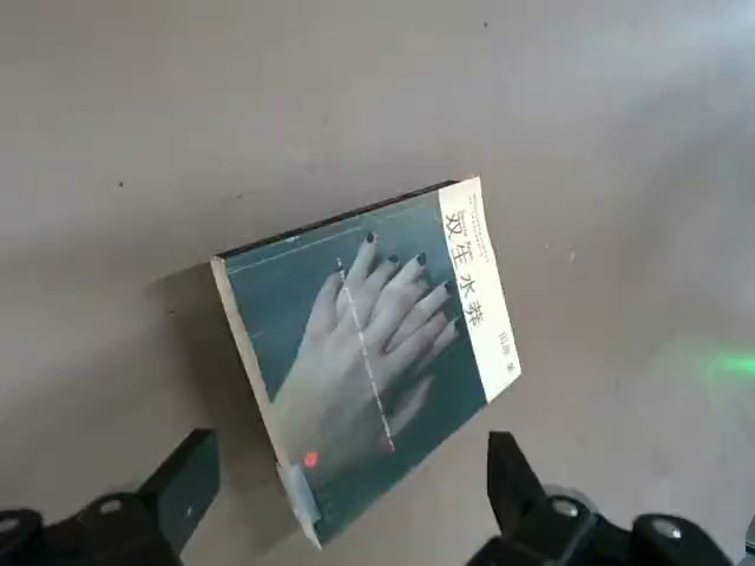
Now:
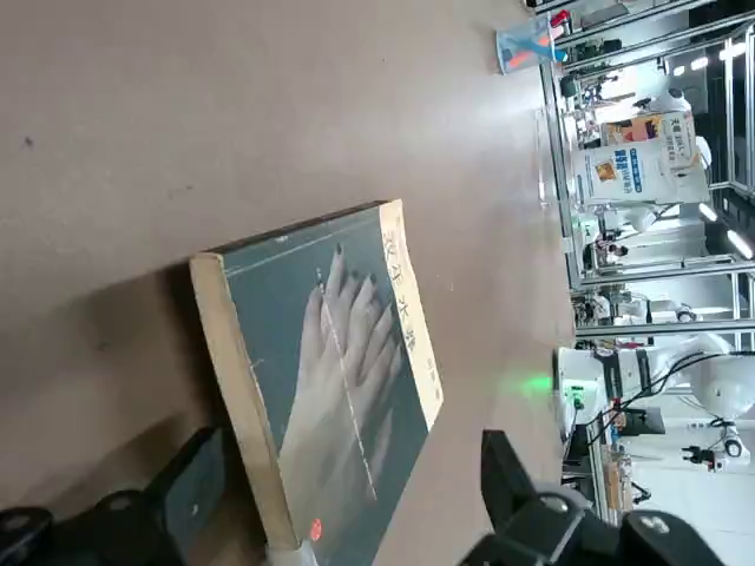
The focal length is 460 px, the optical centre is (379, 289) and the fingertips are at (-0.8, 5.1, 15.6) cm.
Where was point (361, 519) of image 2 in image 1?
[371, 461]
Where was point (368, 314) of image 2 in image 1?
[408, 292]
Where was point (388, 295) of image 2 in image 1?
[444, 273]
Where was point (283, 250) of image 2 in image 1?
[293, 248]
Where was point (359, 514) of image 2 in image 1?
[368, 457]
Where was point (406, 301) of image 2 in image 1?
[473, 277]
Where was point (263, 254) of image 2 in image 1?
[268, 254]
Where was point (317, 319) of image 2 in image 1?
[332, 300]
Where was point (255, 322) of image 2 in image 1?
[256, 305]
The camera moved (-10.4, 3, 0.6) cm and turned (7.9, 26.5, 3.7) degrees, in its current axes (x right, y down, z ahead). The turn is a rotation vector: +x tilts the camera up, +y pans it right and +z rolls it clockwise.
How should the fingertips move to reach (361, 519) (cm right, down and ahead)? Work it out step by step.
In image 1: (371, 461)
Lens distortion: small
With the camera's turn undone = (371, 461) rotated by (-7.9, -26.5, -3.7) degrees = (147, 574)
Parallax in x = 147 − 361 = -214 px
Pixels from centre = 147 − 379 = -232 px
Depth = (focal length × move right − pixels from centre × move ahead) ÷ parallax = (460 × (-10.4) − (-232) × 0.6) ÷ (-214) = (-4784 − (-139.2)) ÷ (-214) = -4644.8 ÷ (-214) = 21.7 cm
Right of the camera ≈ -0.9 cm
Down from the camera ≈ 11.0 cm
Offset = (right, down, depth) − fingertips = (-0.9, 11.0, 21.7) − (-0.8, 5.1, 15.6) = (-0.1, 5.9, 6.1) cm
Between the fingers? no
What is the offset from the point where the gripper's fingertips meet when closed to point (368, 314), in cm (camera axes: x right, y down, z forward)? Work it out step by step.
In image 1: (408, 292)
Lens distortion: small
With the camera's turn undone = (408, 292) rotated by (-7.9, -26.5, -3.7) degrees = (186, 365)
Parallax in x = 186 − 368 = -182 px
Pixels from centre = 186 − 379 = -193 px
Depth = (focal length × move right − pixels from centre × move ahead) ÷ parallax = (460 × (-10.4) − (-193) × 0.6) ÷ (-182) = (-4784 − (-115.8)) ÷ (-182) = -4668.2 ÷ (-182) = 25.6 cm
Right of the camera = (x − centre x) × depth ÷ focal length = (368 − 379) × 25.6 ÷ 460 = -0.6 cm
Down from the camera = (y − centre y) × depth ÷ focal length = (314 − 289) × 25.6 ÷ 460 = 1.4 cm
Offset = (right, down, depth) − fingertips = (-0.6, 1.4, 25.6) − (-0.8, 5.1, 15.6) = (0.2, -3.7, 10.0) cm
Between the fingers? no
